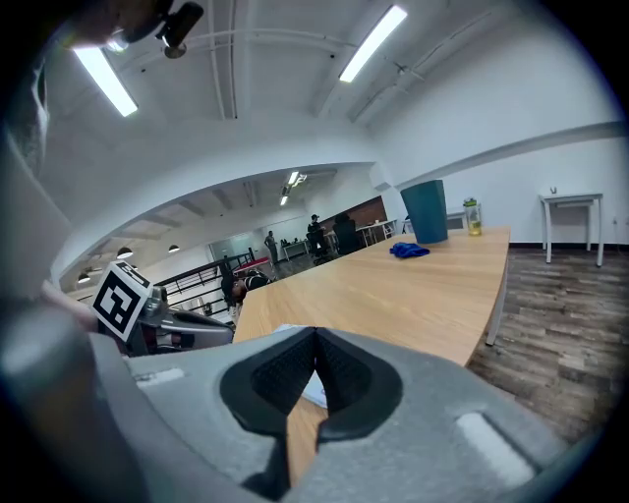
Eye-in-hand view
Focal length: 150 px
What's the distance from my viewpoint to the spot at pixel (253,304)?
Roughly 52.9 centimeters.
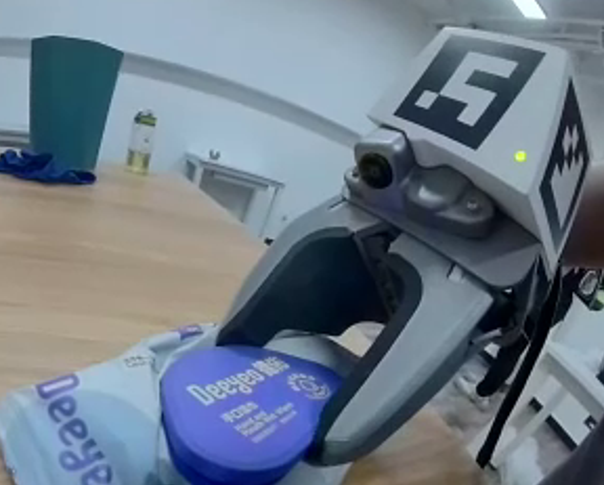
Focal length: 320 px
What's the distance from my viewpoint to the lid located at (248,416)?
Roughly 12.0 centimeters.
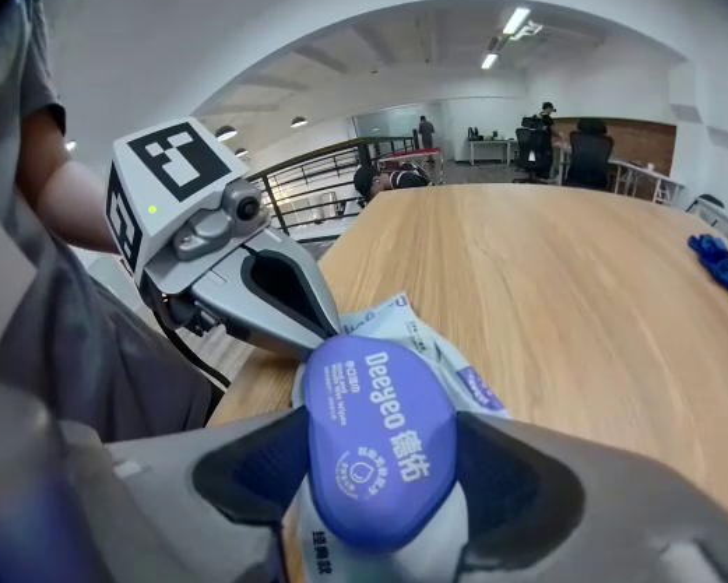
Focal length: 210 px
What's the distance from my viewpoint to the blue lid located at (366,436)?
Roughly 8.3 centimeters.
